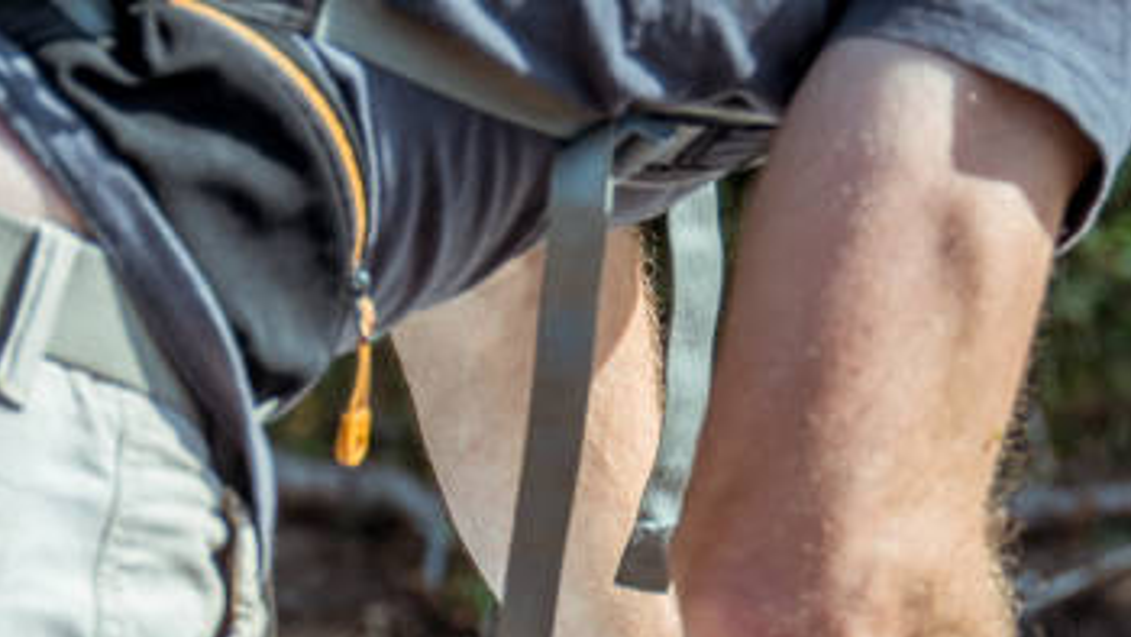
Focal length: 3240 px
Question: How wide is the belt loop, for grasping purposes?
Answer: Maybe 1.5 centimetres.

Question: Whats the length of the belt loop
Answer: Best guess, 5.8 centimetres.

